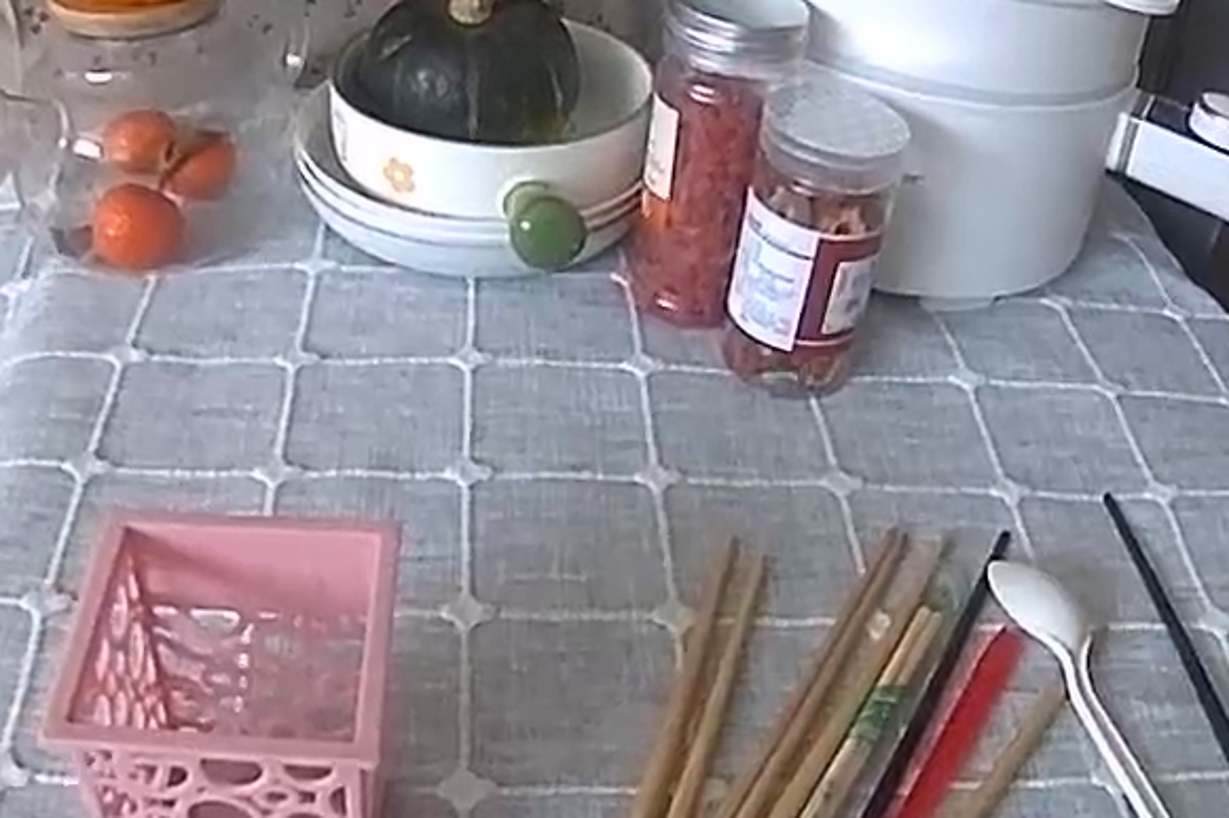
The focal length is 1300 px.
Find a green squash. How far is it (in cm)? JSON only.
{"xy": [472, 60], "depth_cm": 53.1}
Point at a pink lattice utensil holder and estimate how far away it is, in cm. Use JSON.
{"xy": [225, 671], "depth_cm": 36.0}
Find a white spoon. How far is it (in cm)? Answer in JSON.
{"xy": [1048, 614], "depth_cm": 41.8}
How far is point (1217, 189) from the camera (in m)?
0.496
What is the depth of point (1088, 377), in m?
0.530
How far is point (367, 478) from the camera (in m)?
0.475
